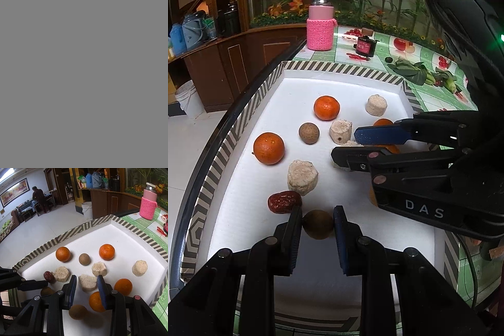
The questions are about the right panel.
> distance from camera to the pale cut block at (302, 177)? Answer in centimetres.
13.3 cm.
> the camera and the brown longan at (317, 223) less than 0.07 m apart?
No.
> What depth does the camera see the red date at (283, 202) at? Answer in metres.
0.121 m.
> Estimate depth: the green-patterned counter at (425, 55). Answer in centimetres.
44.0 cm.
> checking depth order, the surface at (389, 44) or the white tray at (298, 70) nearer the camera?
The white tray at (298, 70).
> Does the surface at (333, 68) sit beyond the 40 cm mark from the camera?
No.
